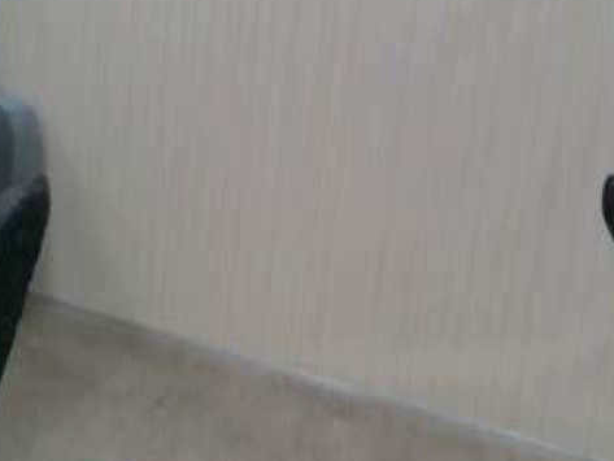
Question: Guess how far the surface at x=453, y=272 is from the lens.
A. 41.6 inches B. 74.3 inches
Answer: A. 41.6 inches

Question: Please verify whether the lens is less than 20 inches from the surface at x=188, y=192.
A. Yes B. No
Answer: B. No

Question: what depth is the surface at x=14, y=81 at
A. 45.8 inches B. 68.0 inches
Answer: A. 45.8 inches

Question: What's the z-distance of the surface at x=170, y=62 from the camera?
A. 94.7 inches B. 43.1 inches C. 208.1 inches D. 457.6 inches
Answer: B. 43.1 inches

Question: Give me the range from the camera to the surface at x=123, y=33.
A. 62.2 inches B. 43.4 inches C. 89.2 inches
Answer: B. 43.4 inches

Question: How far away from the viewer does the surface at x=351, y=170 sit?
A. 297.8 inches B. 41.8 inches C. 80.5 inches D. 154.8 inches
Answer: B. 41.8 inches

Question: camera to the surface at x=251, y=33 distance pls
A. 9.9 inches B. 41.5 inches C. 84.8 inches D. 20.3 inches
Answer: B. 41.5 inches

